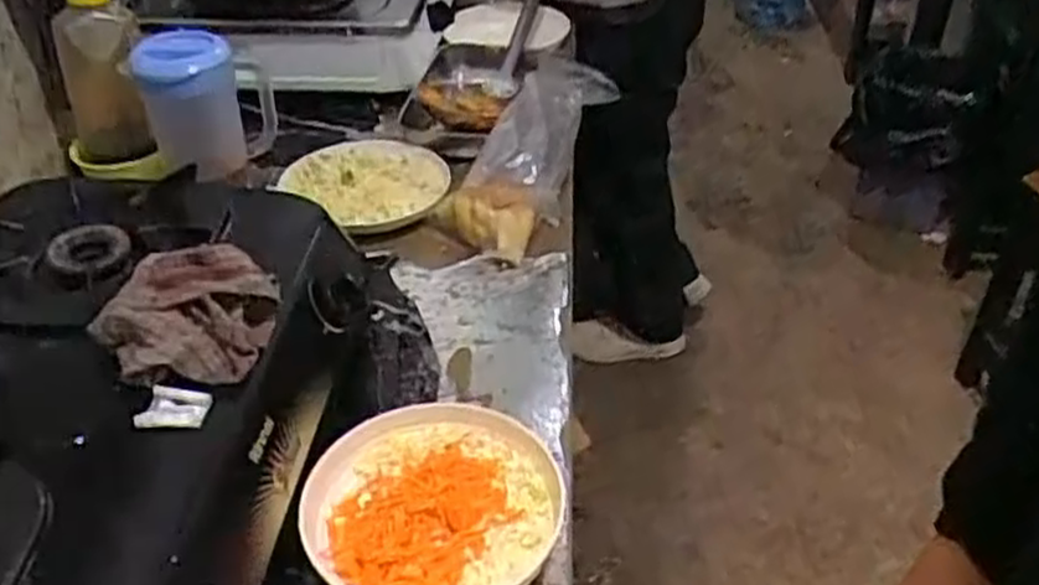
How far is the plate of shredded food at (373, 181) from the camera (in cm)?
101.5
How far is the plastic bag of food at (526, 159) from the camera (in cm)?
99.8
